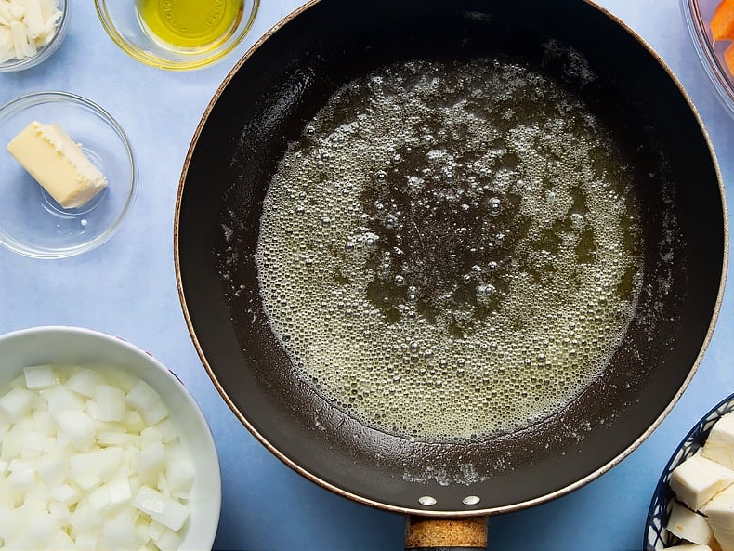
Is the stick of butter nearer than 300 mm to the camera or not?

No

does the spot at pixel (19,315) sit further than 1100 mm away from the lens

No

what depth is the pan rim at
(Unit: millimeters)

518 mm

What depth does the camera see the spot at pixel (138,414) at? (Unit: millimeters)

557 mm

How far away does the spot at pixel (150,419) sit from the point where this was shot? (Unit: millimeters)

553 mm

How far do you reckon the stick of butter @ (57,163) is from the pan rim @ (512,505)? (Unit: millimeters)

291 mm

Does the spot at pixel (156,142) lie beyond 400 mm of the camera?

Yes

